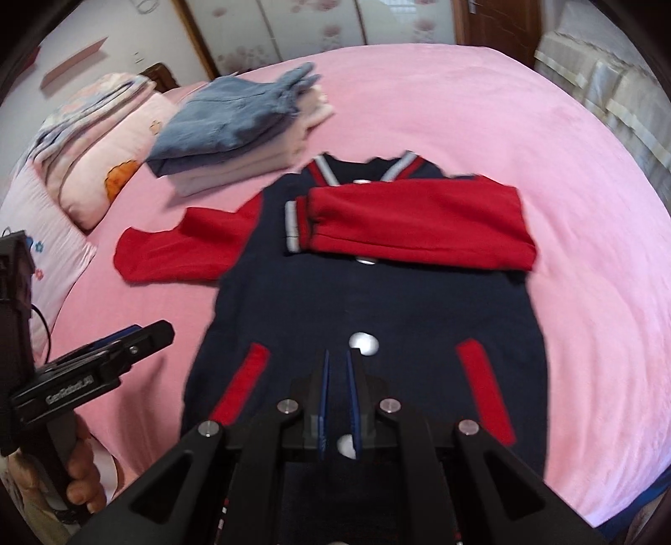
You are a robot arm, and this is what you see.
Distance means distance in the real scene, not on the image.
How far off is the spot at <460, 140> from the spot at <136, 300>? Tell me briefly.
It comes to 52.0 cm.
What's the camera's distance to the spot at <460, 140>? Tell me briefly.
Roughly 30.1 cm.
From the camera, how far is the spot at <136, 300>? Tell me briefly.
Maybe 28.0 cm.
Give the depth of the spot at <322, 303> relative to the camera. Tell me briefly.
Around 21.5 cm.
